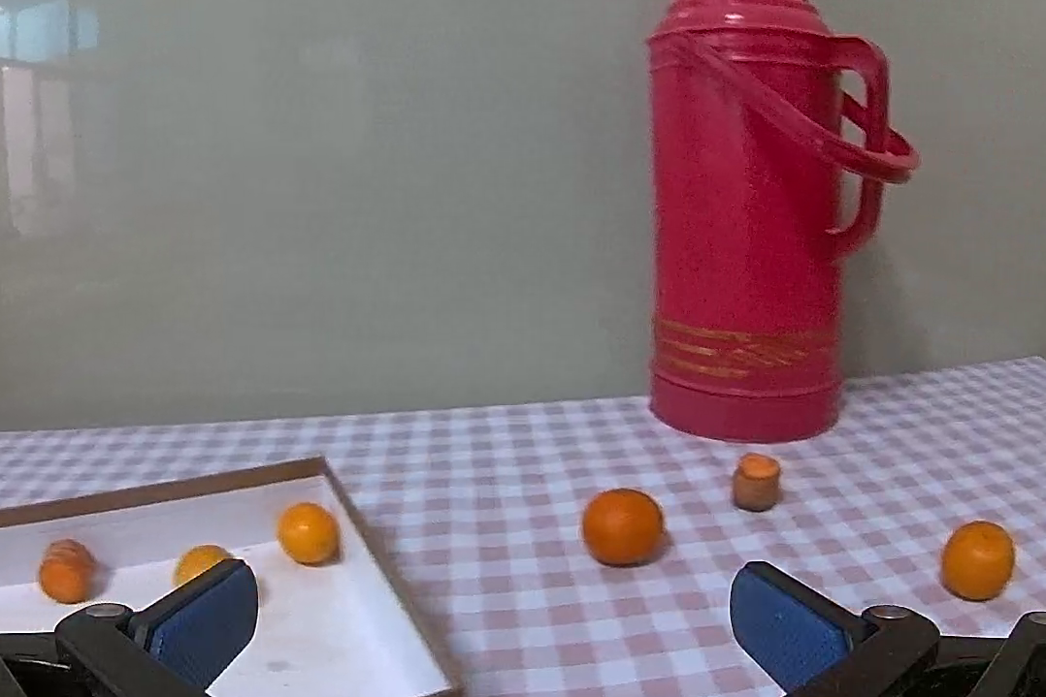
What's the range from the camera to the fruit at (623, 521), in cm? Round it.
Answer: Looks like 35 centimetres.
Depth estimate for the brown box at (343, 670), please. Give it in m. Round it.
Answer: 0.28 metres or so.
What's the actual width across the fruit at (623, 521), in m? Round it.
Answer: Close to 0.04 metres.
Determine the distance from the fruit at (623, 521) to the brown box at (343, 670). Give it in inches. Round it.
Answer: Around 6 inches.
